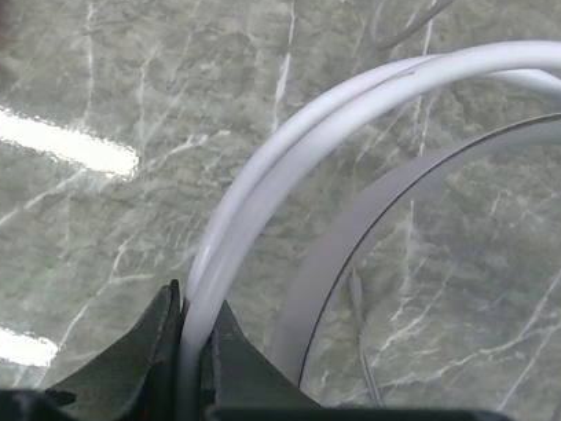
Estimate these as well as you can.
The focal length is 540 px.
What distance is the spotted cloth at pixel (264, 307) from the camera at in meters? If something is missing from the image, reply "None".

None

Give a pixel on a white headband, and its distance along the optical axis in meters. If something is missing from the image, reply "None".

(332, 125), 0.123 metres

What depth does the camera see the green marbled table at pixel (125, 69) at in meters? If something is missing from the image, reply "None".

I'd say 0.341 metres.

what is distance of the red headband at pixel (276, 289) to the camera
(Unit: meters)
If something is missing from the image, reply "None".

None

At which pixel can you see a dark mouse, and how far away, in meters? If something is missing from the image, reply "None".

None

